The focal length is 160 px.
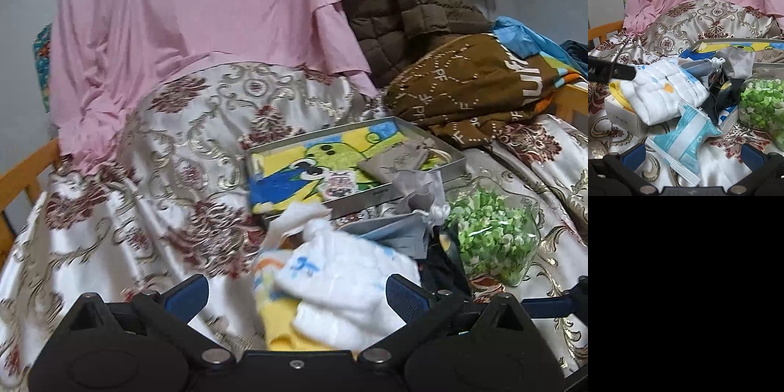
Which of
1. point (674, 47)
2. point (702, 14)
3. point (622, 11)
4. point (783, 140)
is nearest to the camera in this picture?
point (783, 140)

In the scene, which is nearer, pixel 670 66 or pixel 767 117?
pixel 767 117

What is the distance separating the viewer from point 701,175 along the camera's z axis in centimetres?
15.3

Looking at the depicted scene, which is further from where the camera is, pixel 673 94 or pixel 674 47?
pixel 674 47

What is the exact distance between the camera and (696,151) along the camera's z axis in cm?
14.8

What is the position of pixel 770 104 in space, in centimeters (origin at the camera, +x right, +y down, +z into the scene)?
(11.2, 0.7, 18.5)

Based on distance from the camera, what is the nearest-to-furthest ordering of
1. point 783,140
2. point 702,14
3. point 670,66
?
point 783,140 → point 670,66 → point 702,14

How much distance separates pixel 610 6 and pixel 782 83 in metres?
1.44

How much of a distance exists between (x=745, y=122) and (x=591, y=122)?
0.25 metres

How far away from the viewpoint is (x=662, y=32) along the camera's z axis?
59.0cm

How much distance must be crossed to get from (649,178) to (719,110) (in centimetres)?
12.5

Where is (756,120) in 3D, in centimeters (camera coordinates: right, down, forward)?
(10.2, 3.2, 20.6)

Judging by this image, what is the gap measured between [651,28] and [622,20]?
0.34 meters

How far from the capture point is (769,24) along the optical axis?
0.53 metres

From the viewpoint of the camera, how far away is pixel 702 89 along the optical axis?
0.24 meters

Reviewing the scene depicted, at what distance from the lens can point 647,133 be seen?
20.8 cm

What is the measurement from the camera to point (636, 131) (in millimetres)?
204

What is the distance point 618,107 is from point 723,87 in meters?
0.15

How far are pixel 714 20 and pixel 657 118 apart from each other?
0.55m

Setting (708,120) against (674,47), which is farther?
(674,47)

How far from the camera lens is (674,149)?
0.502ft

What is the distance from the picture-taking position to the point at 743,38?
1.776ft

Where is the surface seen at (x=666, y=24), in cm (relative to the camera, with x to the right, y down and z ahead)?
(-8.9, -32.1, 61.4)
